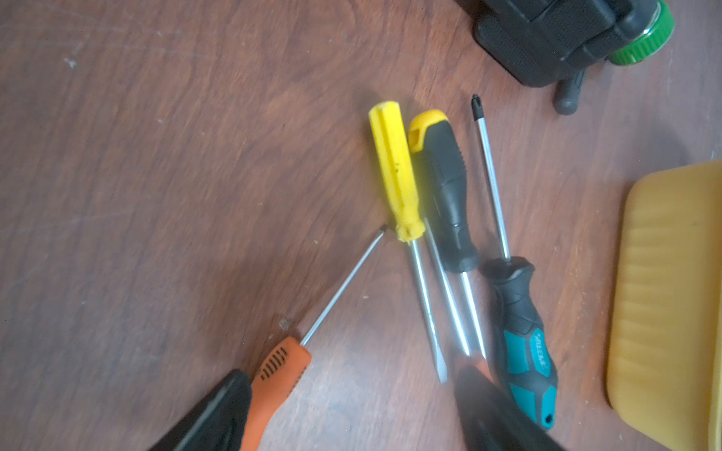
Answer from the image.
Prompt: If the teal-and-black-handled screwdriver located at <525, 368> is handed over to where the slim yellow-handled screwdriver located at <384, 115> sits, which way does it travel in the image, right or left?
Response: Left.

Prompt: Which side edge, right or left, could the teal-and-black-handled screwdriver located at <525, 368> reach with the shorter sideways trip?
Response: Right.

